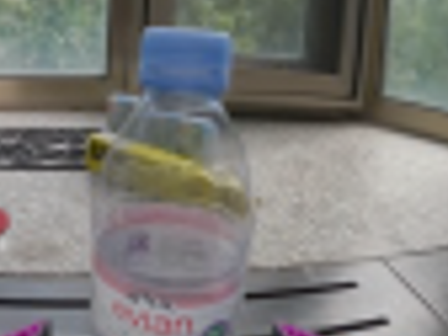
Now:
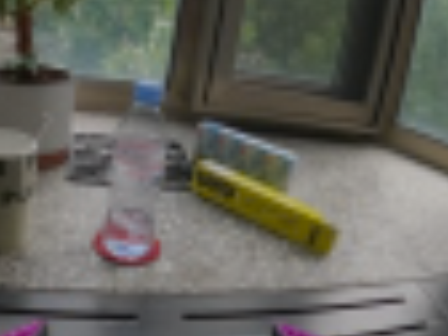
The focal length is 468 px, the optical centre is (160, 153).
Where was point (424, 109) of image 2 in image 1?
[410, 77]
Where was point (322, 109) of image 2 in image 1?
[287, 86]
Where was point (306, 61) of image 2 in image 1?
[264, 36]
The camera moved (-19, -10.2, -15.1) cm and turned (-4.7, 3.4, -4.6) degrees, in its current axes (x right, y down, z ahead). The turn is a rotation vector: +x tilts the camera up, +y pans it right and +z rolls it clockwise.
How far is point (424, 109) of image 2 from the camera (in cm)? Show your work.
Same point in image 1: (410, 77)
Lens distortion: too large to triangulate
Estimated depth ≈ 126.5 cm
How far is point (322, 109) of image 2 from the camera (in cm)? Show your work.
Same point in image 1: (287, 86)
Lens distortion: too large to triangulate
Estimated depth ≈ 121.7 cm
